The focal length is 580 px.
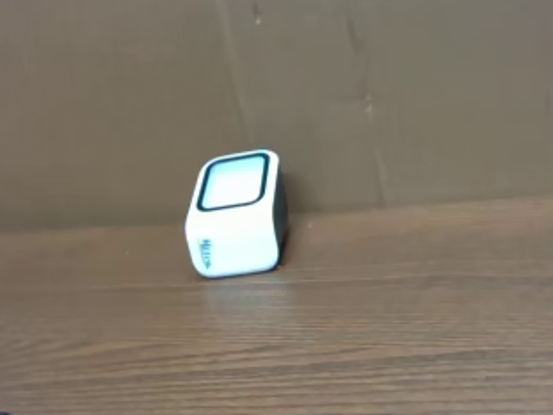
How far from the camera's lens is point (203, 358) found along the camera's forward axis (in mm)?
460

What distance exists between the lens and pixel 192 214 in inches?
22.82

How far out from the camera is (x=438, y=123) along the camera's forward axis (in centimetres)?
59.7

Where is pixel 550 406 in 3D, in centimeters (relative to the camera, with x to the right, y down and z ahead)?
(16.2, 11.7, 32.5)

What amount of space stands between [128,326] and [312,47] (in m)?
0.34

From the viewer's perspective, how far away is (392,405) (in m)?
0.36

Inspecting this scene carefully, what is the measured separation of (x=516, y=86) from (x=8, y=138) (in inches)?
26.61

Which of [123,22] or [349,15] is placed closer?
[349,15]

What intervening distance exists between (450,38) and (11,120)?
23.59 inches

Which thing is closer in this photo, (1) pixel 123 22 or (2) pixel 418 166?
(2) pixel 418 166

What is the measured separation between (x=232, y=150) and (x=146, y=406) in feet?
1.18

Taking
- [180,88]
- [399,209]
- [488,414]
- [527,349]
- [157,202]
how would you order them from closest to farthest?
[488,414] → [527,349] → [399,209] → [180,88] → [157,202]

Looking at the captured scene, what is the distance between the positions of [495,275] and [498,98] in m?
0.19

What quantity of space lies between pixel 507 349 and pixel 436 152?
0.913ft

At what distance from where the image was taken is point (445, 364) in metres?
0.38

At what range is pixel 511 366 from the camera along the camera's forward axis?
365mm

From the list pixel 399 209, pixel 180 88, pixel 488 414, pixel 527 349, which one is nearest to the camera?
pixel 488 414

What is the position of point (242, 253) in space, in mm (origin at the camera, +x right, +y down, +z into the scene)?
(-32, 45, 565)

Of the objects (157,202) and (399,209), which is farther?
(157,202)

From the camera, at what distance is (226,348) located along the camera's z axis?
1.528 ft

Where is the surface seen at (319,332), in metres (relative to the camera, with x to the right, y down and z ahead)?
(0.035, 0.099, 0.455)

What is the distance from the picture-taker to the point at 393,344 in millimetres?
415

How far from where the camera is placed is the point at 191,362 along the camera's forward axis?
0.46 m
